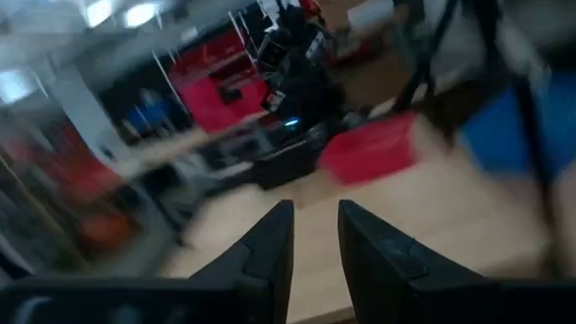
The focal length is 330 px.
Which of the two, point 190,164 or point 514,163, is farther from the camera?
point 190,164

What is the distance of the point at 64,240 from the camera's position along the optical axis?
3.643m

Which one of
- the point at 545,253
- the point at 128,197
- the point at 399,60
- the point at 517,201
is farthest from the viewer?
the point at 128,197

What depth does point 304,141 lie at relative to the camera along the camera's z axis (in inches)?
29.71

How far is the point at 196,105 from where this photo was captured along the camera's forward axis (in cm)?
238.9

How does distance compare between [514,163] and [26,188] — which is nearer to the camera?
[514,163]

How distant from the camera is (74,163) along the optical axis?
12.335ft

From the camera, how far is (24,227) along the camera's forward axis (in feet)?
11.475

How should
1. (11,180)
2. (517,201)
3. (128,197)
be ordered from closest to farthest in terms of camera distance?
1. (517,201)
2. (11,180)
3. (128,197)

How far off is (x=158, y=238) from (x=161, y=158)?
3.970 feet

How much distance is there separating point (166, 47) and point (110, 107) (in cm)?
105.0

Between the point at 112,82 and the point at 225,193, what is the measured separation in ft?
12.910

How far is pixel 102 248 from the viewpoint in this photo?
12.449 ft

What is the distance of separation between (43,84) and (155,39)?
1368 mm

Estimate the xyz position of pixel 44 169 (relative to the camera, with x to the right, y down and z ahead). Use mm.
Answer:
(-2692, 83, 3611)

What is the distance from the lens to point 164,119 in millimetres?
4328

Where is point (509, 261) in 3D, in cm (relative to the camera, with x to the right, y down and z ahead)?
(18.9, 8.5, 27.5)

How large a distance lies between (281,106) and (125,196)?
4147 mm

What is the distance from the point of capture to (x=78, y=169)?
3.774 metres

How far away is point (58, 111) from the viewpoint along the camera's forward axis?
3.737 meters

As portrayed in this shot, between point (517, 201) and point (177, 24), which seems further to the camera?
point (177, 24)

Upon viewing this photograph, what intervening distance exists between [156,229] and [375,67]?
2.920 meters

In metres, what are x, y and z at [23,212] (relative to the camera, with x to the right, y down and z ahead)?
(-2.822, 0.535, 3.498)
